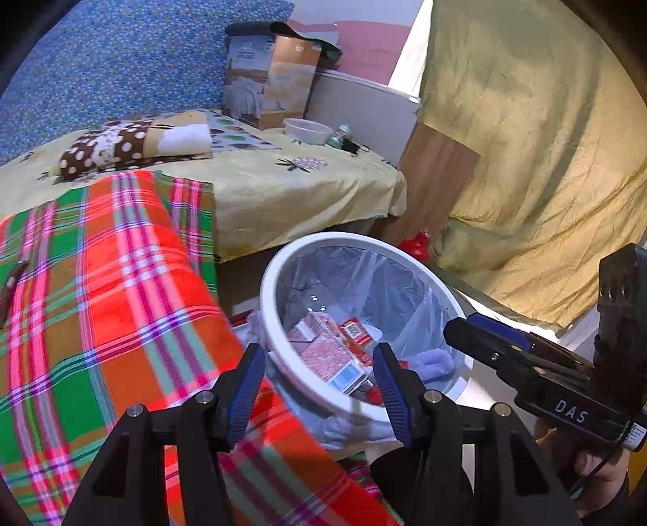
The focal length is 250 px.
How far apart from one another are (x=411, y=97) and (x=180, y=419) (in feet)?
3.465

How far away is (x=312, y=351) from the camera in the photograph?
0.173 m

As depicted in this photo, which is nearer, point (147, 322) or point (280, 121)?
point (147, 322)

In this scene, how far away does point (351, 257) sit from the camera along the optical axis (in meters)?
0.302

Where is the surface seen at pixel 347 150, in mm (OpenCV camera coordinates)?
(106, -514, 886)

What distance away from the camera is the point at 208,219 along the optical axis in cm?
38.6

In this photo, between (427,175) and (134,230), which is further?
(427,175)

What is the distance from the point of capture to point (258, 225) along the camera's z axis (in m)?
0.539

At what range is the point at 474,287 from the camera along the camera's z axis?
2.882 feet

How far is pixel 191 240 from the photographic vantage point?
338 millimetres

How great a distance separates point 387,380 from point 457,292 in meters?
0.948

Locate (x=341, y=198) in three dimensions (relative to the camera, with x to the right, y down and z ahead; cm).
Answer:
(5.6, -23.2, 67.2)

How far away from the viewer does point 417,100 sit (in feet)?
2.305

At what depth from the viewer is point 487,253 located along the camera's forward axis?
78.8 centimetres

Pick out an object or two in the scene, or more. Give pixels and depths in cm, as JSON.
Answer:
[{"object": "red jug", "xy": [417, 247], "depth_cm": 87.7}]

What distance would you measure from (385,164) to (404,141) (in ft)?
0.413

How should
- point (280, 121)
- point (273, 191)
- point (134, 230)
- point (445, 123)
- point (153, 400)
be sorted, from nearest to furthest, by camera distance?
point (153, 400)
point (134, 230)
point (273, 191)
point (445, 123)
point (280, 121)

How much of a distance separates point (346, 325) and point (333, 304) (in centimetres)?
9.5
